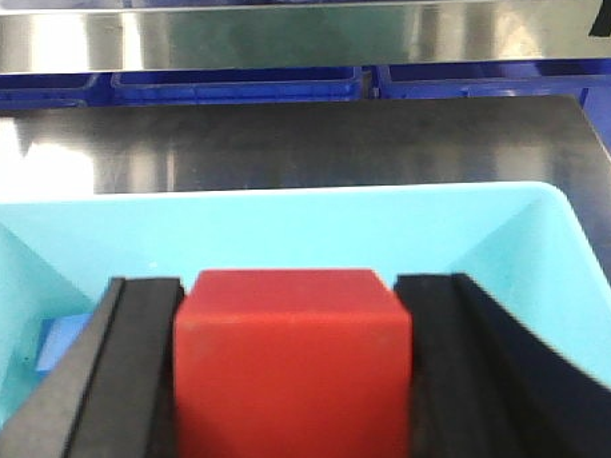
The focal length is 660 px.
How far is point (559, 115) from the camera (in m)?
0.572
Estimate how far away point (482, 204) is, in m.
0.368
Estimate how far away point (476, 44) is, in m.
0.566
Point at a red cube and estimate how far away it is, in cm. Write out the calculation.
Pixel: (292, 357)
Endpoints: (175, 376), (410, 376)
Apparent size = 410 - 175 = 235 px
Physical size ≈ 3.2 cm
Depth = focal length × physical size / apparent size = 660 × 3.2 / 235 = 9.0 cm
